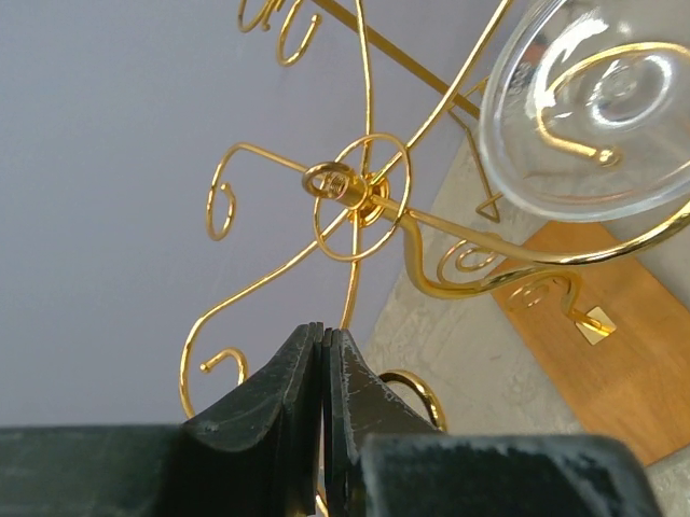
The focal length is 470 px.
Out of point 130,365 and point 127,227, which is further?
point 130,365

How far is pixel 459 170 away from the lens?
0.597m

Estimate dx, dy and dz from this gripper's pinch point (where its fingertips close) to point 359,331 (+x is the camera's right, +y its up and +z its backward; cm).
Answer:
(2.7, -7.6, -50.0)

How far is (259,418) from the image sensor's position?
0.254ft

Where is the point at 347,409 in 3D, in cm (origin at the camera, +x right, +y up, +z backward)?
(0.0, -2.6, -8.1)

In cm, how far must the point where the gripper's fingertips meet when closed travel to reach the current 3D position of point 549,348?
34.9

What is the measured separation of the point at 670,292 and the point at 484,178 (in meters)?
0.246

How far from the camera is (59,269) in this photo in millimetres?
442

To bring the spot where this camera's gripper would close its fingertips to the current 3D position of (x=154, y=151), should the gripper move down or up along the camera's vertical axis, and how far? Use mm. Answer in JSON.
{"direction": "up", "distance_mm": 128}

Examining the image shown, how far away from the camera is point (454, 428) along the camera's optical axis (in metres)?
0.512

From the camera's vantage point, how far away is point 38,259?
16.94 inches

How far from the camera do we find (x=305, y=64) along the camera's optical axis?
19.00 inches

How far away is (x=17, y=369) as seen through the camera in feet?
1.488

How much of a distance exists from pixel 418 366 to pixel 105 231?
382mm

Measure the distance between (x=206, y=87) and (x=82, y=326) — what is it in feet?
0.885

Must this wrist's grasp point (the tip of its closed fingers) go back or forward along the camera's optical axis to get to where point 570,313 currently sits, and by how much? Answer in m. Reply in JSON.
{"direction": "forward", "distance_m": 0.265}

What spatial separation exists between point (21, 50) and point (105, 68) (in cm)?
6.1

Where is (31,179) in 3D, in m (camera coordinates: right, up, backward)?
(-0.276, 0.070, -0.407)

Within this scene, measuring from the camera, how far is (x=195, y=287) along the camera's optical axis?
51.3 cm

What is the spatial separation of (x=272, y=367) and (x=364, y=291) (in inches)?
20.68

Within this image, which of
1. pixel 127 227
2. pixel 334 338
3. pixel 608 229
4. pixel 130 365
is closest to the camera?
pixel 334 338

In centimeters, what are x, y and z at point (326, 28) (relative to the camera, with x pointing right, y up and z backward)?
(-2.0, 23.8, -48.0)

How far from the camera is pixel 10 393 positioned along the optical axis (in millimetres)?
457

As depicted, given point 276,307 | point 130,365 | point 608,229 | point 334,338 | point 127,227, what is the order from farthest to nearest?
point 276,307, point 130,365, point 127,227, point 608,229, point 334,338

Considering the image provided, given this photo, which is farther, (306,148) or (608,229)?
(306,148)

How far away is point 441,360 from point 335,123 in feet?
0.985

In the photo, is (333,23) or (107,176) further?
(333,23)
